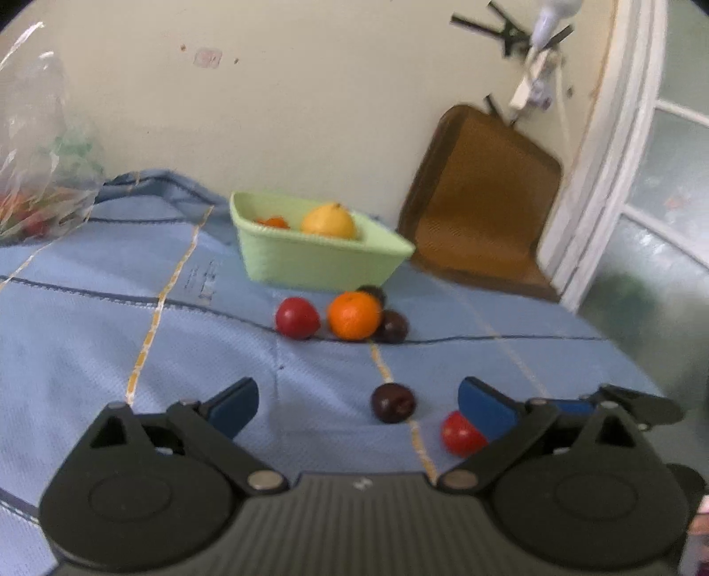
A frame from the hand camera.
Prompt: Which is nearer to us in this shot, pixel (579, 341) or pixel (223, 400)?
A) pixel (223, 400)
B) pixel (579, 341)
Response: A

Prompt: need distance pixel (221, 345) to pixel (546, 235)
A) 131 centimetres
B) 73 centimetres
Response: B

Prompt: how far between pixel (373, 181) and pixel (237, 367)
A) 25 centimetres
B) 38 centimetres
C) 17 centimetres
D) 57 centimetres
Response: B

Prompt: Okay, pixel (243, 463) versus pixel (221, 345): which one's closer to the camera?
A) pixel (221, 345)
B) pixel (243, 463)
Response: B

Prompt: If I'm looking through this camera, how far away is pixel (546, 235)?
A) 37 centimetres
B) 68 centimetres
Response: B

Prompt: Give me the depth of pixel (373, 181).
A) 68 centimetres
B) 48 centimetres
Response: B

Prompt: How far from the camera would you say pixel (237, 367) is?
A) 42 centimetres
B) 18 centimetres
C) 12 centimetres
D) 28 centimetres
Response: B

